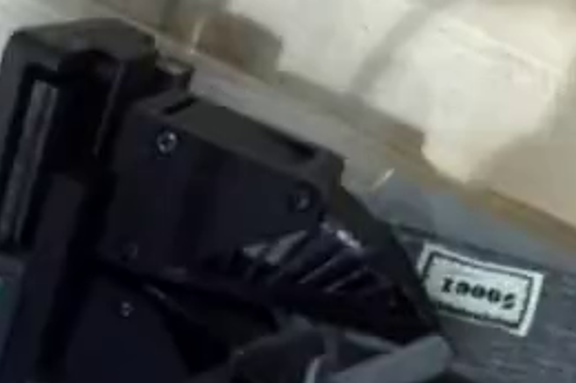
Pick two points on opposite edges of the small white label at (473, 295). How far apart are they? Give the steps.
Physical size ~ 1.8 cm
Opposite edges: (467, 318), (483, 263)
Apparent size = sqrt((483 - 467)**2 + (318 - 263)**2) = 57 px
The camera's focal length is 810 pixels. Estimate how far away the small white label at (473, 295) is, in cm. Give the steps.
Distance = focal length * physical size / apparent size = 810 * 1.8 / 57 = 25.6 cm
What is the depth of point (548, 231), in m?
0.277
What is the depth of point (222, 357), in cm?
21.5
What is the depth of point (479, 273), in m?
0.238
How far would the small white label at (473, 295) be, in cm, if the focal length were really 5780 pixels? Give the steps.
Distance = focal length * physical size / apparent size = 5780 * 1.8 / 57 = 182.5 cm
